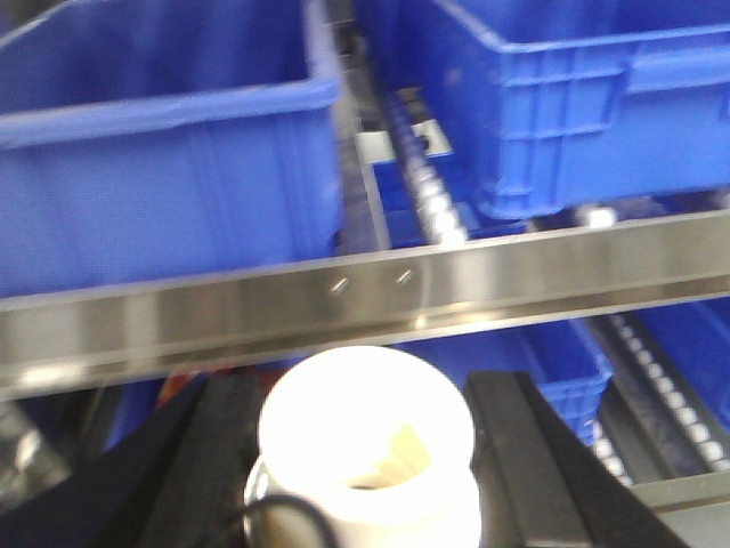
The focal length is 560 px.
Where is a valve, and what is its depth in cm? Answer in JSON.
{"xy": [365, 428], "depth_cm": 11.3}
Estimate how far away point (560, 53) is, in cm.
46.1
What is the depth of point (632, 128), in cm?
51.0
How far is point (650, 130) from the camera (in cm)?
51.1
